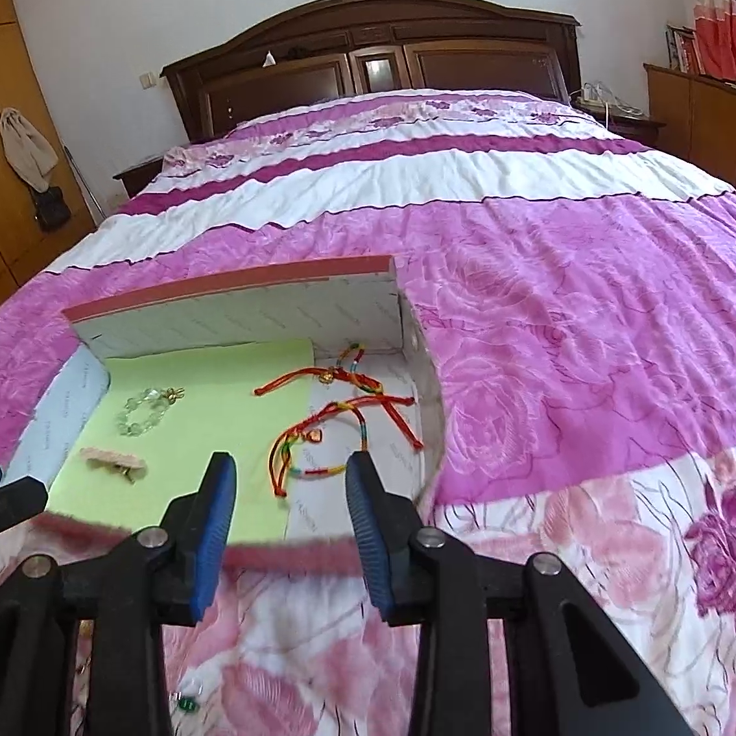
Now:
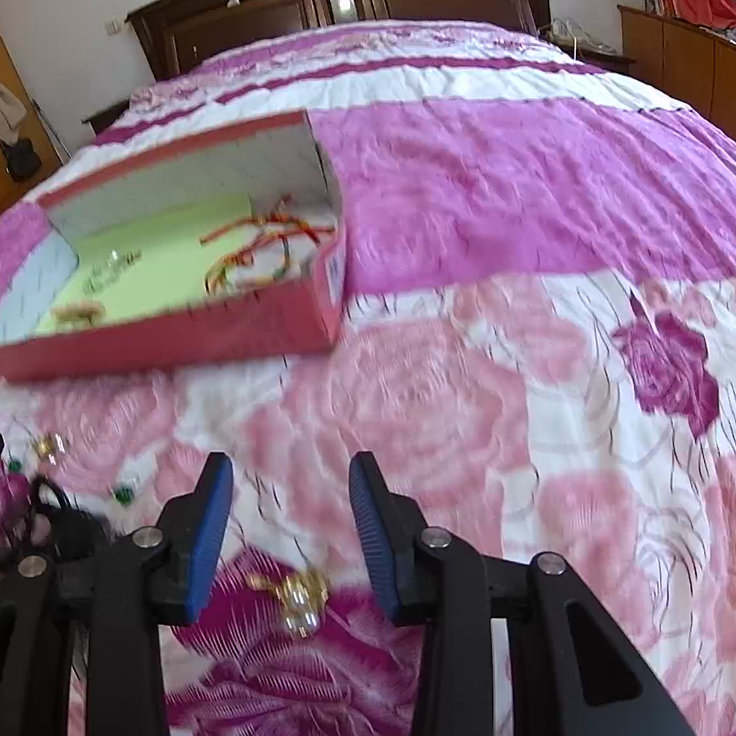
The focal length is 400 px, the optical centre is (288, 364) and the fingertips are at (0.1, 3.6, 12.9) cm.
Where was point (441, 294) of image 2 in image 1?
[532, 504]
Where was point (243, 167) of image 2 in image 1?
[308, 310]
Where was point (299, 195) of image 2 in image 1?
[371, 346]
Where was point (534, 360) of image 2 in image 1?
[614, 581]
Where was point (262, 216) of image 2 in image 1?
[329, 371]
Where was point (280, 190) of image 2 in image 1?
[349, 339]
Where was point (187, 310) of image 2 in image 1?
[265, 544]
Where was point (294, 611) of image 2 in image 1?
out of view
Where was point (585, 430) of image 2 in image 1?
[648, 650]
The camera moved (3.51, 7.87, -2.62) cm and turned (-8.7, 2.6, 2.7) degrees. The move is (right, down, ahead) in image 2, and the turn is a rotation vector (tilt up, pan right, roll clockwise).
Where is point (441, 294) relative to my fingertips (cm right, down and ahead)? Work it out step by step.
In image 1: (532, 504)
Lens distortion: too large to triangulate
Depth ≈ 20.9 cm
Right of the camera ≈ 8.5 cm
Down from the camera ≈ -3.9 cm
From the fingertips = (right, down, depth) - fingertips = (8.5, -3.9, 20.9) - (0.1, 3.6, 12.9) = (8.4, -7.5, 8.0) cm
Would closing now pinch that exact spot? no
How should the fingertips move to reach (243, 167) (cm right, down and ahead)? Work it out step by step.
In image 1: (308, 310)
Lens distortion: too large to triangulate
Depth ≈ 28.4 cm
Right of the camera ≈ -3.5 cm
Down from the camera ≈ -15.4 cm
From the fingertips = (right, down, depth) - fingertips = (-3.5, -15.4, 28.4) - (0.1, 3.6, 12.9) = (-3.6, -19.0, 15.5) cm
Would closing now pinch that exact spot? no
